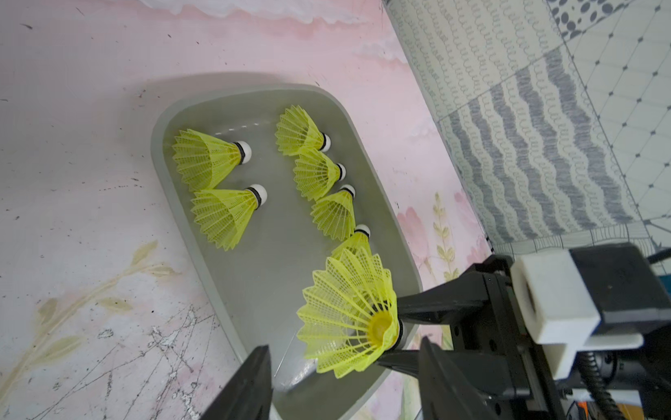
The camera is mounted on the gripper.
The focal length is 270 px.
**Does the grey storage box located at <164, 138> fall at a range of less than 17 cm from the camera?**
no

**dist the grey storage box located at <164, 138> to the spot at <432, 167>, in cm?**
Roughly 50.8 cm in a straight line.

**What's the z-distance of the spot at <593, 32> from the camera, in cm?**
Looks like 46.8 cm.

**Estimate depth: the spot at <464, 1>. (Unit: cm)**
I'd estimate 59.5 cm.

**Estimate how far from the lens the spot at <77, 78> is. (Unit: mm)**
The camera is 282 mm from the spot at <77, 78>.

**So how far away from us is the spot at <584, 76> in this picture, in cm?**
Estimated at 49.6 cm.

